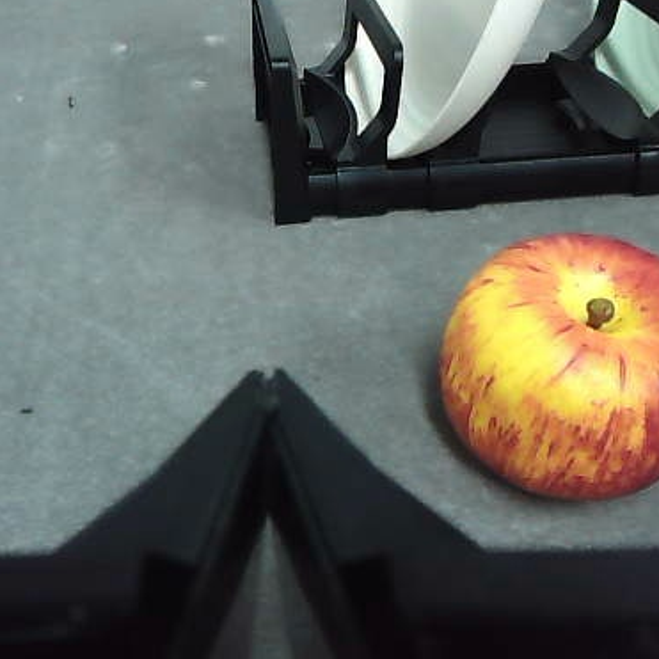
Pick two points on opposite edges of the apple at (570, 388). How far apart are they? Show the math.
Actual size ≈ 7.6 cm
Edge pixels: (525, 490), (635, 247)
Size in pixels = √((635 − 525)² + (490 − 247)²) = 267 px
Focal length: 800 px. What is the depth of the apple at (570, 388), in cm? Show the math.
Distance from the camera = focal length × actual size / size in pixels = 800 × 7.6 / 267 = 22.8 cm
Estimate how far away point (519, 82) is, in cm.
45.5
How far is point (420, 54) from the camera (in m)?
0.40
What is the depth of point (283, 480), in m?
0.10
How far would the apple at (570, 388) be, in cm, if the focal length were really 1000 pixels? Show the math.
Distance from the camera = focal length × actual size / size in pixels = 1000 × 7.6 / 267 = 28.5 cm
